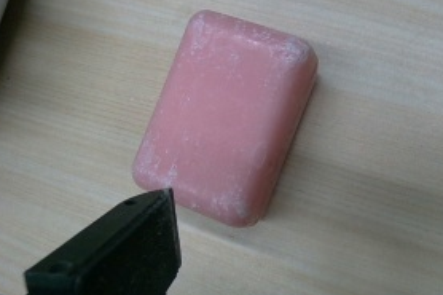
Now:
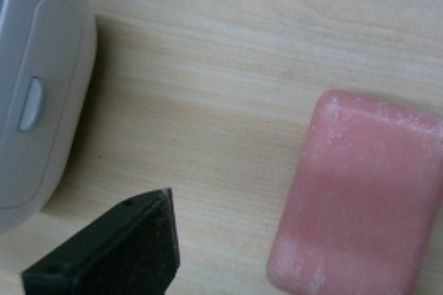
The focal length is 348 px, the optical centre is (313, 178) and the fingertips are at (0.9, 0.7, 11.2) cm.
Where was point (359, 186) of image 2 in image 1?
[213, 92]
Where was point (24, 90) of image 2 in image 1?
out of view
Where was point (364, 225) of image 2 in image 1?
[214, 127]
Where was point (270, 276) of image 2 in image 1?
[133, 174]
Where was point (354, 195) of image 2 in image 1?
[209, 100]
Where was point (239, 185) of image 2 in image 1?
[134, 108]
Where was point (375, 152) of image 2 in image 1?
[230, 62]
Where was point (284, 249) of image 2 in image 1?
[145, 148]
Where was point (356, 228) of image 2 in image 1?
[207, 129]
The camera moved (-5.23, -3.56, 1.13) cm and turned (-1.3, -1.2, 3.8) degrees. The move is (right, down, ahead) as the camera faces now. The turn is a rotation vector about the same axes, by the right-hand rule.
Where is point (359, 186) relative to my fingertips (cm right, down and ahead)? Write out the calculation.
Match in image 1: (213, 92)
Lens distortion: small
With the camera's turn undone = (213, 92) rotated by (1.3, 1.2, -3.8) degrees = (215, 91)
Shift in x = 215 − 359 = -144 px
Pixels from centre = 215 − 313 = -98 px
Depth = (focal length × move right − pixels from centre × move ahead) / shift = (348 × (-5.23) − (-98) × 1.13) / (-144) = (-1820.04 − (-110.74)) / (-144) = -1709.3 / (-144) = 11.9 cm
Right of the camera = (x − centre x) × depth / focal length = (359 − 313) × 11.9 / 348 = 1.6 cm
Down from the camera = (y − centre y) × depth / focal length = (186 − 178) × 11.9 / 348 = 0.3 cm
Offset = (right, down, depth) − fingertips = (1.6, 0.3, 11.9) − (0.9, 0.7, 11.2) = (0.7, -0.4, 0.7) cm
If I closed now, would that point be between the fingertips? maybe
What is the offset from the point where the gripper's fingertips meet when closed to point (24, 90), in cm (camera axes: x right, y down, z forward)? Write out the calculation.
Match in image 1: out of view, so can't triangulate
Depth ≈ 12.5 cm
Right of the camera = (x − centre x) × depth / focal length = (24 − 313) × 12.5 / 348 = -10.4 cm
Down from the camera = (y − centre y) × depth / focal length = (90 − 178) × 12.5 / 348 = -3.2 cm
Offset = (right, down, depth) − fingertips = (-10.4, -3.2, 12.5) − (0.9, 0.7, 11.2) = (-11.3, -3.9, 1.3) cm
If I closed now, would that point be between the fingertips? no
